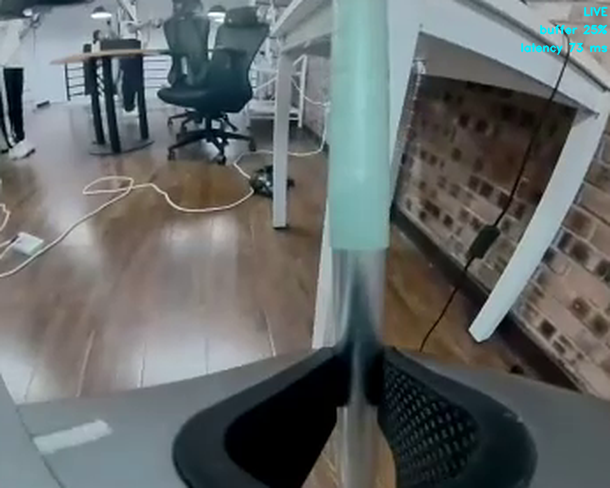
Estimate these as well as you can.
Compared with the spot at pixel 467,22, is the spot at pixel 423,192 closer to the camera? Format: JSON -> {"value": false}
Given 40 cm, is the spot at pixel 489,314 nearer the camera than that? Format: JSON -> {"value": false}
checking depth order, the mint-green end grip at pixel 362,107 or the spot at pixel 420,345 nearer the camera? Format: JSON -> {"value": "mint-green end grip at pixel 362,107"}
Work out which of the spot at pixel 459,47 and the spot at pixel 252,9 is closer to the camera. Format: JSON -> {"value": "spot at pixel 459,47"}
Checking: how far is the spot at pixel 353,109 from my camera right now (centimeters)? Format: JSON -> {"value_cm": 9.1}
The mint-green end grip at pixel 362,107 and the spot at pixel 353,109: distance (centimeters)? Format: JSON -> {"value_cm": 0.3}
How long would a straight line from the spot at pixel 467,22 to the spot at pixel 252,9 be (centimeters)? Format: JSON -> {"value_cm": 218.8}
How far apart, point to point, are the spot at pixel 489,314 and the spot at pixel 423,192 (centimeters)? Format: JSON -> {"value_cm": 55.4}
